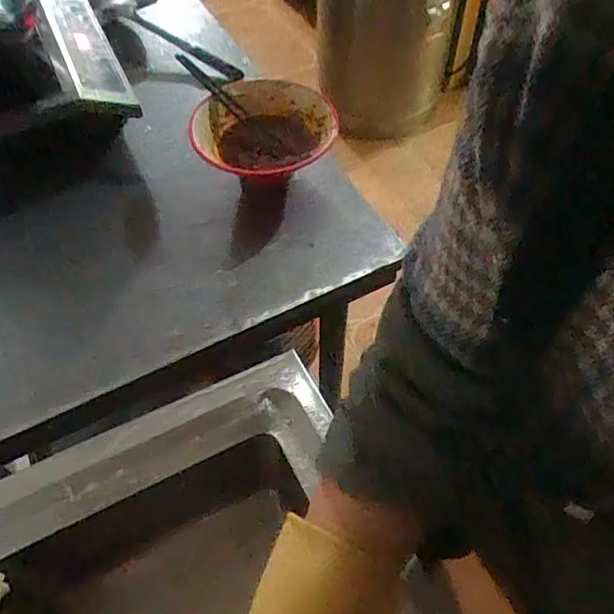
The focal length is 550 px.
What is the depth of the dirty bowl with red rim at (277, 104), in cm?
80.2
